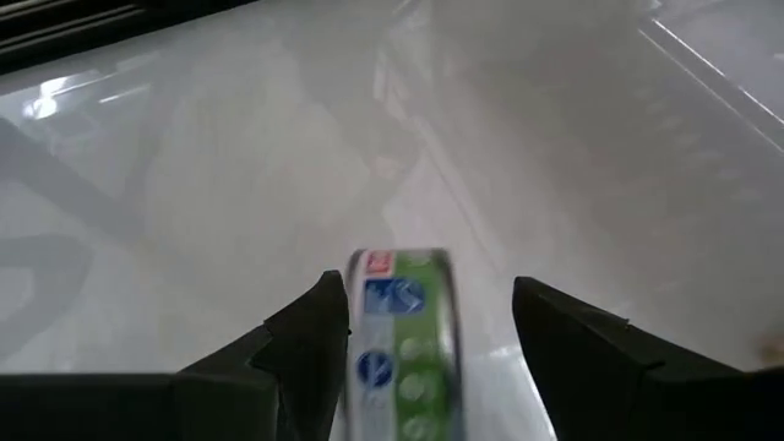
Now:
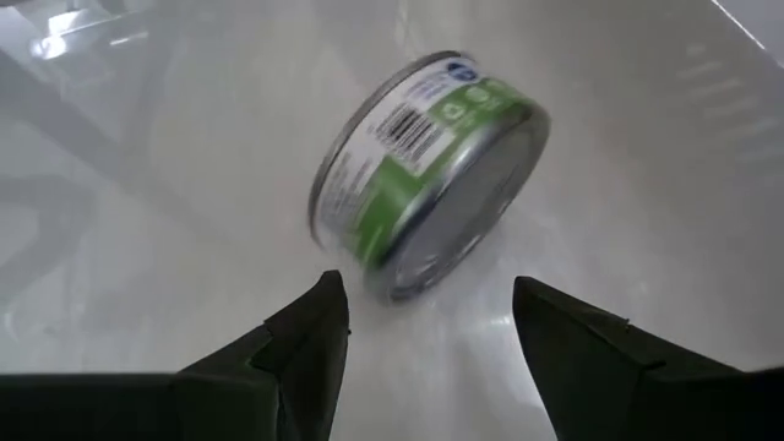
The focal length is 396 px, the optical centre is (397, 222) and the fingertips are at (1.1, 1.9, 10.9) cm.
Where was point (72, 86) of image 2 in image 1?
[62, 143]
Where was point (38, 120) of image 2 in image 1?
[33, 176]
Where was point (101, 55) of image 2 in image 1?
[92, 114]
